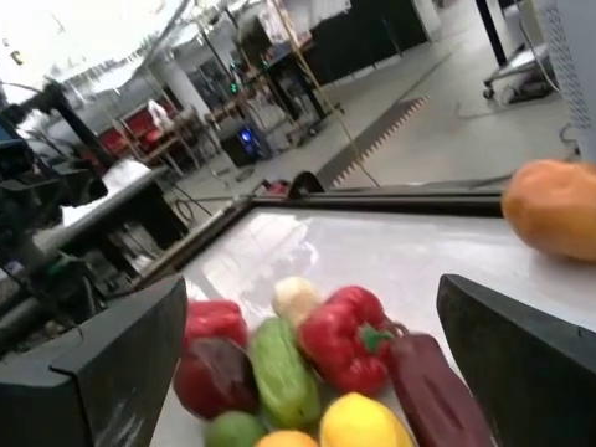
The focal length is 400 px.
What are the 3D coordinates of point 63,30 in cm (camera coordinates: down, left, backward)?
(-215.9, 261.7, -429.2)

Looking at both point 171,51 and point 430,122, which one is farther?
point 171,51

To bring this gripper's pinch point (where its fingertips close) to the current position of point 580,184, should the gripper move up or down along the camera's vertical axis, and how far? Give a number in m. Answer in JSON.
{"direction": "up", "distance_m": 0.046}

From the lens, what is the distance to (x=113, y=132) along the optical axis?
4698mm

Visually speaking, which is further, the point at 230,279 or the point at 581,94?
the point at 581,94

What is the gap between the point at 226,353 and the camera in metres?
0.341

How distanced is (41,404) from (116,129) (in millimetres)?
5265

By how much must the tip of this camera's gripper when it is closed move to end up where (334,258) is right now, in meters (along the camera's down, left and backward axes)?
(0.024, -0.040, -0.382)

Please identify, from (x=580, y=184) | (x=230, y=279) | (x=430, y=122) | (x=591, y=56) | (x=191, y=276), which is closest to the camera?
(x=580, y=184)

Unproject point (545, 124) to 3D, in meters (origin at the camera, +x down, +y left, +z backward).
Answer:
(-0.577, -1.442, -2.406)

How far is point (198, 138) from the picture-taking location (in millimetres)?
5045

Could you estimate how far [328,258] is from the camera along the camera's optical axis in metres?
0.498

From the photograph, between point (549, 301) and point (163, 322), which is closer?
point (163, 322)

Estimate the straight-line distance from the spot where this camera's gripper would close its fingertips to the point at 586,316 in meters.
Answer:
0.235

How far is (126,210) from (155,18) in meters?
4.453

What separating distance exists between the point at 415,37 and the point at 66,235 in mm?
5826

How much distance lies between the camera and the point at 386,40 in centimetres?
570.3

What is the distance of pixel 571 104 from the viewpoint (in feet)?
4.764

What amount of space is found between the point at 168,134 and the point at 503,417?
17.342 ft

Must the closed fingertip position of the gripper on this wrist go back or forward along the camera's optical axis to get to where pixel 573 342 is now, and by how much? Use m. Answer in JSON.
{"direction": "back", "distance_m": 0.039}

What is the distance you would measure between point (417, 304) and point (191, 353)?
20.0 centimetres

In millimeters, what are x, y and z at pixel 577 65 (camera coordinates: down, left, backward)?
(-520, -917, -1357)

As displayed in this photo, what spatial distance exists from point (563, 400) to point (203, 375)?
301mm

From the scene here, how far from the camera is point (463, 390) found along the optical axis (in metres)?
0.226

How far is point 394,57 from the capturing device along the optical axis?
19.169ft

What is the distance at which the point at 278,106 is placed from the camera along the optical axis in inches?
200.63

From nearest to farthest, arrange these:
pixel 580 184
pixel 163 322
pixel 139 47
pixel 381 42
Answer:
pixel 163 322 → pixel 580 184 → pixel 139 47 → pixel 381 42
